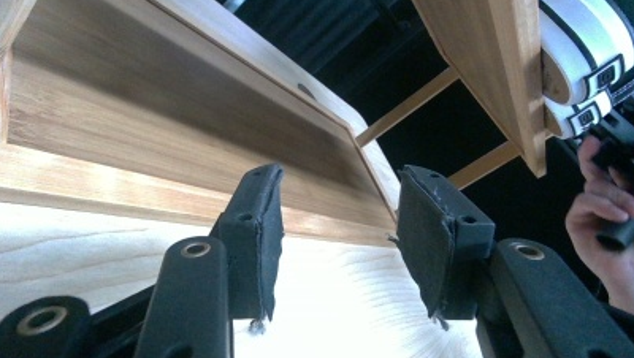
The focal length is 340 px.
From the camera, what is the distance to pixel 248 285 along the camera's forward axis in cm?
7.8

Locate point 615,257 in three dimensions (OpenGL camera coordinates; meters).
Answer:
(0.259, -0.068, -0.303)

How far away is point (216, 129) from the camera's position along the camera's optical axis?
0.840 feet

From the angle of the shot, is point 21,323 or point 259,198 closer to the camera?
point 21,323

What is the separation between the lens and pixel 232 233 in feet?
0.249

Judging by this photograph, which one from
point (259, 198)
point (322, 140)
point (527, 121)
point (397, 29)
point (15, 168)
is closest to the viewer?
point (259, 198)

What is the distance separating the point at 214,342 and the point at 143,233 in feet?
0.433

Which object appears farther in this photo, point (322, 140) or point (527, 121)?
point (322, 140)

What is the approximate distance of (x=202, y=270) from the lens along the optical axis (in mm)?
63

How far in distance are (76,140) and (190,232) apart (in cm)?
7.0

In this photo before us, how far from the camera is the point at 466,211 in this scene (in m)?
0.080

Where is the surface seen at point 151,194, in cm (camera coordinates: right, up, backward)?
(-8.1, -0.7, -16.6)

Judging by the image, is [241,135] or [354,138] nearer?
[241,135]

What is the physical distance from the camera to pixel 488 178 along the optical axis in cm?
120.1

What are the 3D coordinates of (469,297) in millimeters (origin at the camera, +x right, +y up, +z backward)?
(36, -28, -81)

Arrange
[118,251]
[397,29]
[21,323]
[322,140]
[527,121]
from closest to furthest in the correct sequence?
[21,323], [118,251], [527,121], [322,140], [397,29]

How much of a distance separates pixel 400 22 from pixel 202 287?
1.601 metres

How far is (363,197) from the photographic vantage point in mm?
441

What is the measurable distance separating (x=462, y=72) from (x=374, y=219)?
0.214 metres

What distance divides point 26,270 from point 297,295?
0.149m

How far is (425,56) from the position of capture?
1412 mm

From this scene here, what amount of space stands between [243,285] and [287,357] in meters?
0.133

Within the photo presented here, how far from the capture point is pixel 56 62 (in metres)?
0.171
